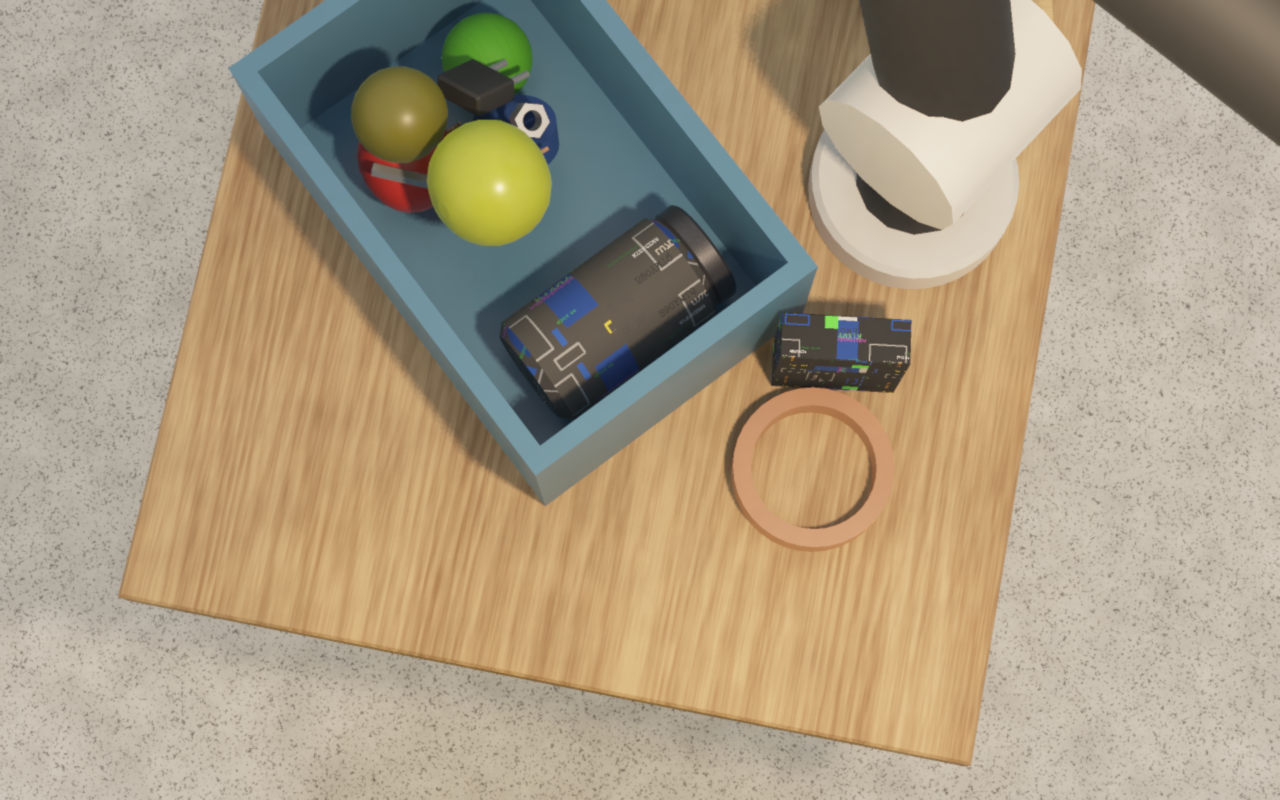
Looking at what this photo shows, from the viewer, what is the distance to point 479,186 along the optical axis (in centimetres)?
117.7

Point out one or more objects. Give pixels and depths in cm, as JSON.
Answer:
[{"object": "nut", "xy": [539, 118], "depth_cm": 124.2}]

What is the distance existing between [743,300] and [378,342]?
252mm

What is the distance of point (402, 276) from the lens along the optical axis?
118.5cm

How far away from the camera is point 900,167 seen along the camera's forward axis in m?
1.121

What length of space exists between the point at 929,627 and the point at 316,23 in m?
0.513

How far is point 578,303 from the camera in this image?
48.40 inches

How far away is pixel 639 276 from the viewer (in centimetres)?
123.1

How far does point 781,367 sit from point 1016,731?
3.130 ft

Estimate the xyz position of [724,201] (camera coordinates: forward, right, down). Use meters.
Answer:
(1.228, 0.050, -0.117)

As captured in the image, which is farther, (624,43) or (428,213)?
(428,213)

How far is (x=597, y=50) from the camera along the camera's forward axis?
1.265 meters

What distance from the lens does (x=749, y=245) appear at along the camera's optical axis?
4.088 ft

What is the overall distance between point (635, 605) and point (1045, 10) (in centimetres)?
45.0

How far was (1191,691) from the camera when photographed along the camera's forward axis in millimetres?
2085

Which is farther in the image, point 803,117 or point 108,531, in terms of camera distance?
point 108,531

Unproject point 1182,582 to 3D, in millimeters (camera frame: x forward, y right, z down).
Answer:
(2106, 548, 184)

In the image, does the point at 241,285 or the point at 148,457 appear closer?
the point at 241,285
